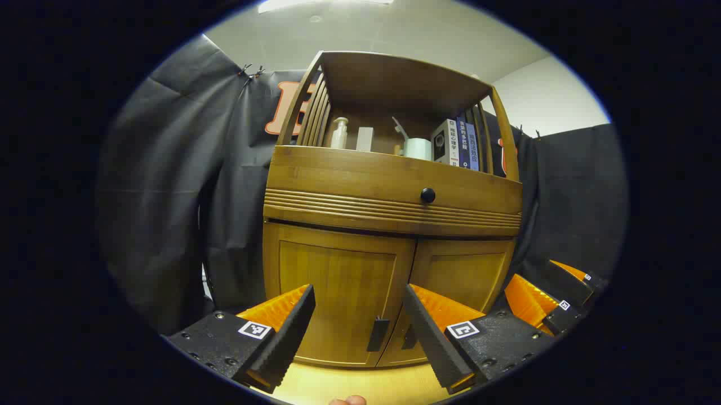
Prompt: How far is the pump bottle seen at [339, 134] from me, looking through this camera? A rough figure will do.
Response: 0.52 m.

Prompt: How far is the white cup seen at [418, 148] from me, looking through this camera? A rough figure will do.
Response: 0.43 m.

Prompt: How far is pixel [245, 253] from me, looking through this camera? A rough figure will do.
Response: 0.57 m.

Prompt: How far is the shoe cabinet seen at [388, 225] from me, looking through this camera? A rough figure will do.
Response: 0.28 m.

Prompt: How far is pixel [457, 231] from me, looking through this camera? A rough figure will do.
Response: 0.28 m.

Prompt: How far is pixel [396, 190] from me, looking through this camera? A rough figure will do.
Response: 0.28 m.

